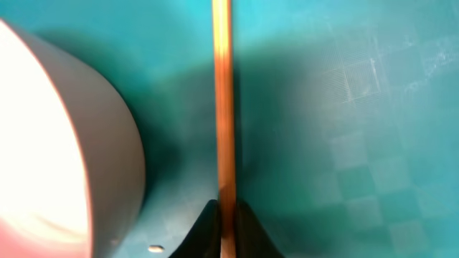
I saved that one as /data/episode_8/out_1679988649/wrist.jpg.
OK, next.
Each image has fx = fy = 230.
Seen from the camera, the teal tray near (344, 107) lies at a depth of 8.9 centimeters.
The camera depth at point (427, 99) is 8.4 centimeters.
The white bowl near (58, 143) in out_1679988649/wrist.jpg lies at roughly 11.0 centimeters from the camera.
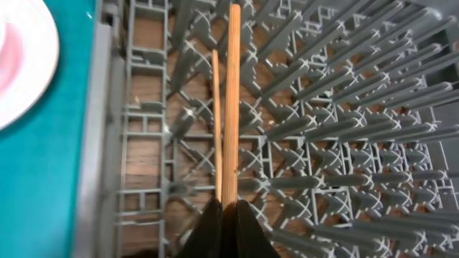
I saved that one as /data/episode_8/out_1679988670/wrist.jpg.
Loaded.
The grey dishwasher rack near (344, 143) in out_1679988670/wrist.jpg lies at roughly 30.0 centimeters from the camera.
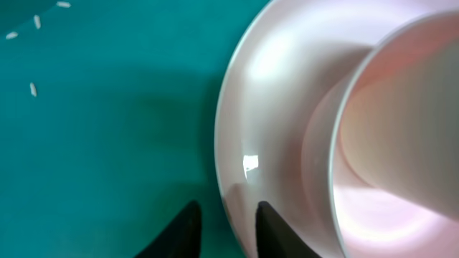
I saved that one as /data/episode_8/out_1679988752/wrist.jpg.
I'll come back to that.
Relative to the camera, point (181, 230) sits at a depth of 6.7 centimeters.
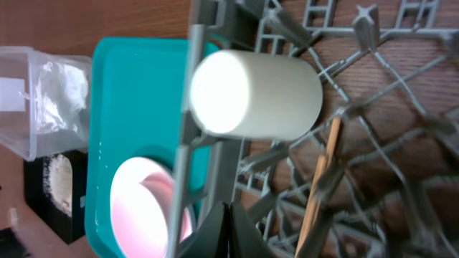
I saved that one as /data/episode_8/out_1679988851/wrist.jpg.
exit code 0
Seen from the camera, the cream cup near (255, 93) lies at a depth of 14.7 centimeters.
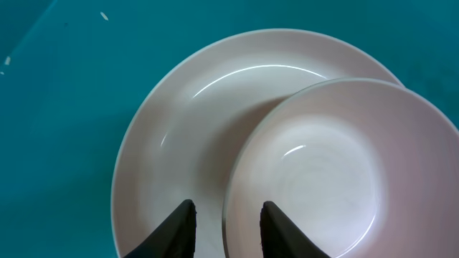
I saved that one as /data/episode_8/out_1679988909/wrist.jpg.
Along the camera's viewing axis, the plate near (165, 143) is 13.7 centimeters out.
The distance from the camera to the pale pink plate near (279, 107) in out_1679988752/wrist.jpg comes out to 12.2 centimeters.
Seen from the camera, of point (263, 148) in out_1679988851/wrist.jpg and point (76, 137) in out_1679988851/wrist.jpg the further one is point (76, 137) in out_1679988851/wrist.jpg.
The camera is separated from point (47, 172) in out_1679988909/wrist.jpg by 13.6 centimeters.
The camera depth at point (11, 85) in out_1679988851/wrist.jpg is 55.4 centimeters.
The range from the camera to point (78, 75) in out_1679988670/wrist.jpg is 22.6 centimeters.
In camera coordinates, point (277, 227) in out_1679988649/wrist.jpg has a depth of 9.7 centimeters.
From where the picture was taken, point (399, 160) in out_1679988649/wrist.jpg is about 8.7 centimeters away.
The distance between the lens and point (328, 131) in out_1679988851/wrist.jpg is 20.7 centimeters.
